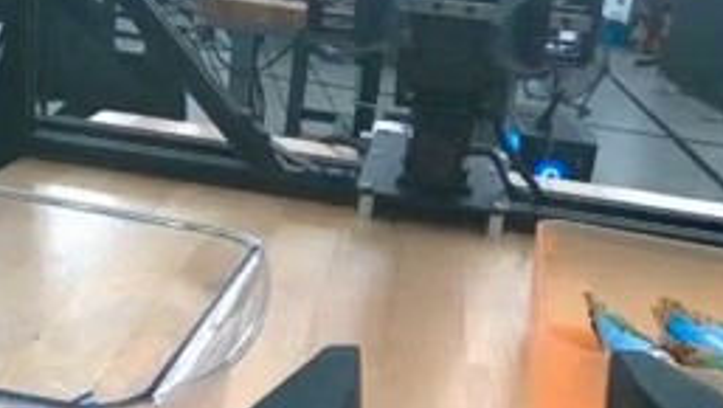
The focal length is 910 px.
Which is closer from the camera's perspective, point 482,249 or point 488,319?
point 488,319

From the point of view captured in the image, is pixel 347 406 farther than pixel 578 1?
No

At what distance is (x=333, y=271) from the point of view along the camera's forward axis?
63.4cm

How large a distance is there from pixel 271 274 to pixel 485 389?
18.1 centimetres

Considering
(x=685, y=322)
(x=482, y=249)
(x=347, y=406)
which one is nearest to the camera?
(x=347, y=406)

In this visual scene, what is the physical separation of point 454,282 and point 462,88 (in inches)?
6.41

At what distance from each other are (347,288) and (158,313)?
0.432ft

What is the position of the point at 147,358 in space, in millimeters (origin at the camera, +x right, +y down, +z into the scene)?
(-113, 83, 486)

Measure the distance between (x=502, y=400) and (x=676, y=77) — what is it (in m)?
4.298

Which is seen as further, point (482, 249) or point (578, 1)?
point (482, 249)

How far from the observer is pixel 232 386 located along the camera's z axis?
0.469 metres

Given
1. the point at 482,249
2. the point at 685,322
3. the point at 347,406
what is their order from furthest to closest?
the point at 482,249 → the point at 685,322 → the point at 347,406

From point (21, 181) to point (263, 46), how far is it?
1.169m

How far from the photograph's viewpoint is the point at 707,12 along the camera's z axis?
14.178 feet

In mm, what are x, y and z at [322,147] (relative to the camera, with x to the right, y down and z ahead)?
(-35, -50, 838)

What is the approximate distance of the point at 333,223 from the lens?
72.9 cm

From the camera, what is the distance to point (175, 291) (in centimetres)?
56.2

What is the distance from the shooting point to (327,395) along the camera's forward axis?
93 millimetres

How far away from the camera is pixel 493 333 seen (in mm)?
570

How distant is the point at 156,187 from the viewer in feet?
2.468

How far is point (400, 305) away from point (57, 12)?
40.1cm

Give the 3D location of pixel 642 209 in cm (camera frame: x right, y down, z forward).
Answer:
(24.8, 0.5, 79.5)

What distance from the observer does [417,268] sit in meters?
0.660
